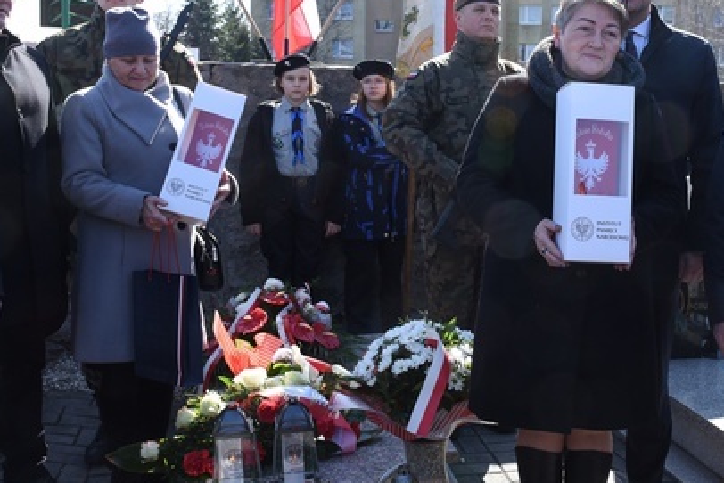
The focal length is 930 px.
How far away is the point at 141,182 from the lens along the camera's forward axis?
13.6 feet

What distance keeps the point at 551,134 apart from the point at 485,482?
2.10 metres

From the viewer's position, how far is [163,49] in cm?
503

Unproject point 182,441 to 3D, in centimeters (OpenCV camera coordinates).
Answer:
(-73, 82, 396)

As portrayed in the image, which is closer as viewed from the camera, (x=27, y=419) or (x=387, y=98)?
(x=27, y=419)

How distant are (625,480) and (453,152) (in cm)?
191

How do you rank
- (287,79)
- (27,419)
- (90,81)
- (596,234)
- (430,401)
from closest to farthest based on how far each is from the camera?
1. (596,234)
2. (430,401)
3. (27,419)
4. (90,81)
5. (287,79)

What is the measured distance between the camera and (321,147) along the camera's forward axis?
677 centimetres

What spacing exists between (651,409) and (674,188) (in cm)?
79

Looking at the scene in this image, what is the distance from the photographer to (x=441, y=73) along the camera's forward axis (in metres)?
4.90

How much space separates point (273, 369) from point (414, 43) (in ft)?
11.2

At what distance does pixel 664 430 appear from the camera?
3.79 m

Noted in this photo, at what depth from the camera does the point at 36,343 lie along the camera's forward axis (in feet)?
14.1

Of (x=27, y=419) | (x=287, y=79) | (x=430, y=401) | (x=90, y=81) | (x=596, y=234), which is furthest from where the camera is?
(x=287, y=79)

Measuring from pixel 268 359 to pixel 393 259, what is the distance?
2.54m

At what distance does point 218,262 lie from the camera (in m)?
4.40

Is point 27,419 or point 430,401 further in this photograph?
point 27,419

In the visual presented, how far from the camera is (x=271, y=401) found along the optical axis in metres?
3.96

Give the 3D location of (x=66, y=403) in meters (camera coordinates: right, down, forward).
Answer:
(-1.79, 0.99, 6.01)

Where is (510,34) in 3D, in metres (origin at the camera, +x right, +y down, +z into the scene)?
(8.16, -11.36, 50.40)

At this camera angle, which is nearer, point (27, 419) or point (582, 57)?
point (582, 57)

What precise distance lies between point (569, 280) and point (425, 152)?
183 cm

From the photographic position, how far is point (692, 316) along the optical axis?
19.7 feet
